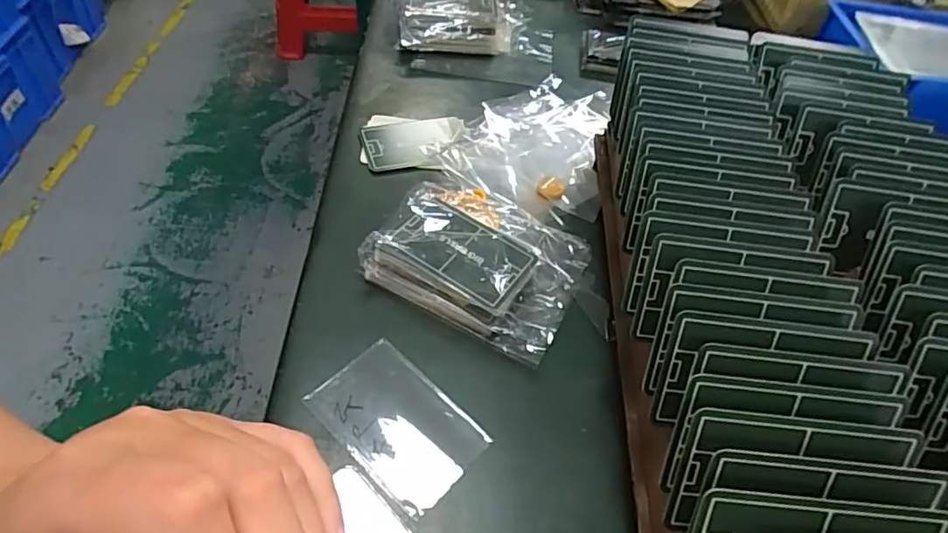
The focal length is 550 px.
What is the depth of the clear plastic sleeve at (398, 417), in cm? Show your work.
Endpoints: (345, 366), (450, 488)
True size ≈ 8.6 cm
Size in pixels = √((450 − 345)² + (488 − 366)²) = 161 px
Depth = focal length × true size ÷ size in pixels = 550 × 8.6 ÷ 161 = 29.4 cm
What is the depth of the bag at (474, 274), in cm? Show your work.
Endpoints: (366, 236), (558, 331)
True size ≈ 13.4 cm
Size in pixels = √((558 − 366)² + (331 − 236)²) = 214 px
Depth = focal length × true size ÷ size in pixels = 550 × 13.4 ÷ 214 = 34.4 cm
